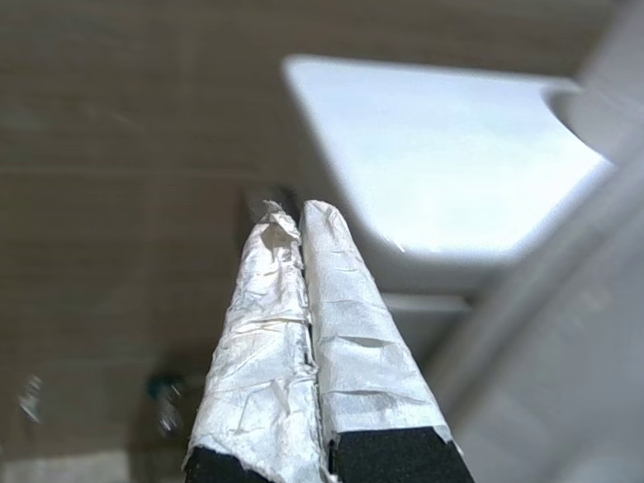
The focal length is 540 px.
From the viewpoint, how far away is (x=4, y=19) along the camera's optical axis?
374 millimetres

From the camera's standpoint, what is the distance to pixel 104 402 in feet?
2.542

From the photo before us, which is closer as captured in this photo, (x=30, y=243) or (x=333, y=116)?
(x=333, y=116)

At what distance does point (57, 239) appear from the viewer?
54.2 centimetres

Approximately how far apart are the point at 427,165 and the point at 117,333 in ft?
1.729

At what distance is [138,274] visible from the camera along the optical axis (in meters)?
0.626

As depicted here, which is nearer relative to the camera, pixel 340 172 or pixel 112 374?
pixel 340 172

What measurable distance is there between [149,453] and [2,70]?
29.29 inches

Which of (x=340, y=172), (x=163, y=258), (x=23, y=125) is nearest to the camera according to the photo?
(x=340, y=172)

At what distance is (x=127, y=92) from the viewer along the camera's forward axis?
18.00 inches

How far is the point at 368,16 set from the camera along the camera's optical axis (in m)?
0.495

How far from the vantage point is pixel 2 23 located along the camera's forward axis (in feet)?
1.230

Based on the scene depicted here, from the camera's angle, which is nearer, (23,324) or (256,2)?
(256,2)

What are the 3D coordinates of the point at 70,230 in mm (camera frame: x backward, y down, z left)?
(-544, -12, 268)

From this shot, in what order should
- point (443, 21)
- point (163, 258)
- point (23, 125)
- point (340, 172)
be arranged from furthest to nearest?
point (163, 258) → point (443, 21) → point (23, 125) → point (340, 172)

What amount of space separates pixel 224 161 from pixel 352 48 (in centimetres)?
16.6

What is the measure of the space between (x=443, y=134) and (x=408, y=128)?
0.022 meters

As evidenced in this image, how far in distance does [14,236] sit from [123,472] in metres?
0.563

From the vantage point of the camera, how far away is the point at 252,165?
22.35 inches

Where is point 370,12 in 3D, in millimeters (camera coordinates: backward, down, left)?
(-493, -203, -41)

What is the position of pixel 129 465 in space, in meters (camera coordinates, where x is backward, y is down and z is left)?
(-0.903, 0.395, 0.340)

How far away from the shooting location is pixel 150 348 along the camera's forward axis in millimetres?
725

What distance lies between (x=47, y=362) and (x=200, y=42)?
0.462 meters
